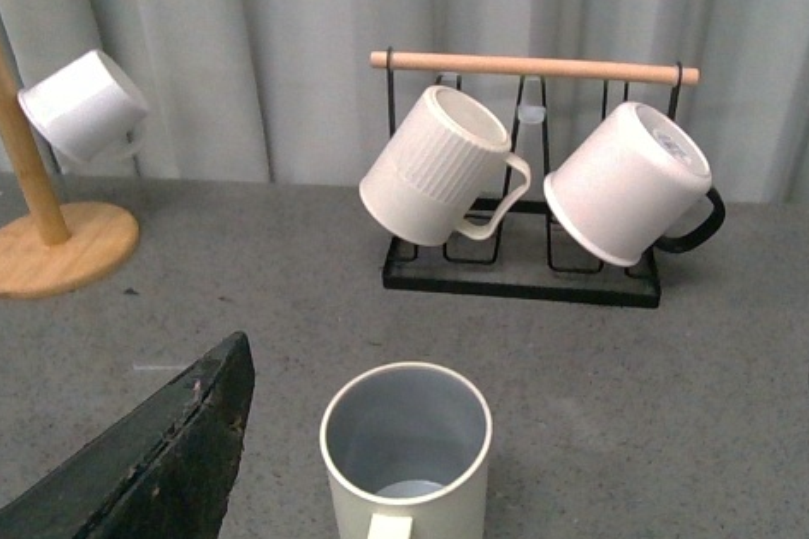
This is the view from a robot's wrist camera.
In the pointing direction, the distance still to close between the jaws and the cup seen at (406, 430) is 18.7cm.
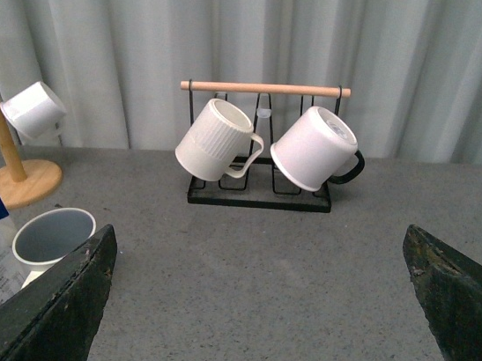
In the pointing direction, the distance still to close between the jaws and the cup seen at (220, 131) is 34.7cm.
